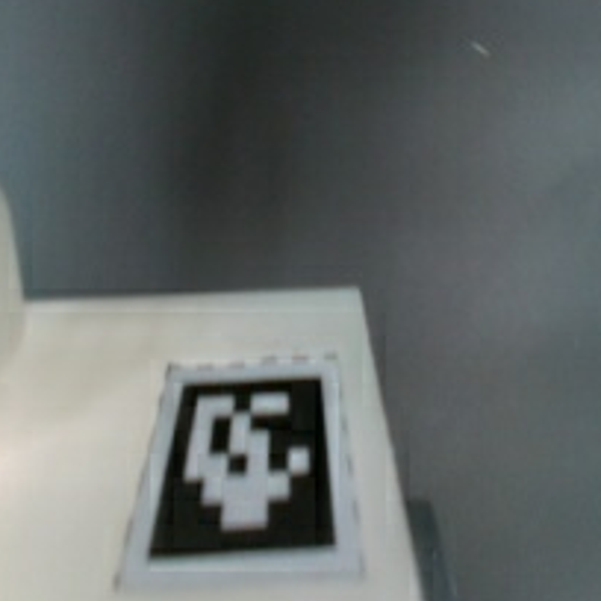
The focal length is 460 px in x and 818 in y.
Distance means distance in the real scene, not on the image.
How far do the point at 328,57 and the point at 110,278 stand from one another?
7.7 centimetres

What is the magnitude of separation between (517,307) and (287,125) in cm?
7.8

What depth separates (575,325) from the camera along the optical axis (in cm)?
14.8

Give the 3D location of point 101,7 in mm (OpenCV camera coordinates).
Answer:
(-54, -45, 125)

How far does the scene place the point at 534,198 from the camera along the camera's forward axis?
0.138 meters

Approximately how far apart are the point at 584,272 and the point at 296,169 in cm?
9.0

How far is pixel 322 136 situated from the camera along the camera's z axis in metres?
0.134

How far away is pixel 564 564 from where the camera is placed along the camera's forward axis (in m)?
0.172

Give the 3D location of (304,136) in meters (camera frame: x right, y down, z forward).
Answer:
(0.001, -0.027, 0.134)

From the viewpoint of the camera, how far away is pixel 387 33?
0.127m

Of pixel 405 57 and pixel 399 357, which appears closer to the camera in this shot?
pixel 405 57

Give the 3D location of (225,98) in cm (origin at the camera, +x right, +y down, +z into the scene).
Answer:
(-2.1, -3.2, 13.2)

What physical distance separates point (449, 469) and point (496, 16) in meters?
0.084

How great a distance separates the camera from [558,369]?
152mm

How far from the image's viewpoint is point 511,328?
14.8 cm

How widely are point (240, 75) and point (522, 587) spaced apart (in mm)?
145

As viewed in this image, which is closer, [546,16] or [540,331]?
[546,16]

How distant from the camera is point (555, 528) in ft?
0.550

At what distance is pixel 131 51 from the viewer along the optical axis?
0.128 m

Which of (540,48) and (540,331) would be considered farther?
(540,331)

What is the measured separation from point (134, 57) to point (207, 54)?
20 mm
